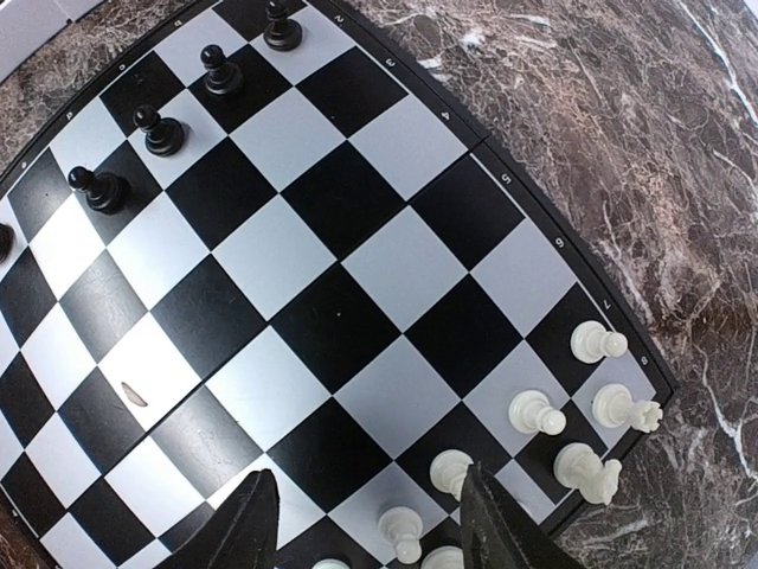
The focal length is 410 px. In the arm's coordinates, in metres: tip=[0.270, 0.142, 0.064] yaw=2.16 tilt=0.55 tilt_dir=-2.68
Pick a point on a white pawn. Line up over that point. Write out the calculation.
White pawn: pixel (450, 471)
Where the gripper would land: (361, 449)
Gap right in the picture ≈ 0.030 m
Gap up in the picture ≈ -0.008 m
Picture right, in the arm's axes = (cos(yaw), sin(yaw)) = (cos(2.16), sin(2.16)) = (-0.556, 0.831)
Picture up, in the arm's axes = (-sin(yaw), cos(yaw)) = (-0.831, -0.556)
Move = gap right × picture right + gap up × picture up = 0.030 × (-0.556, 0.831) + (-0.008) × (-0.831, -0.556) = (-0.010, 0.029) m
Goal = tip + move = (0.270, 0.142) + (-0.010, 0.029) = (0.260, 0.171) m
Length of the move = √((-0.010)² + 0.029²) = 0.031 m
Lined up already (within 0.02 m)? 0.031 ≥ 0.02, so no
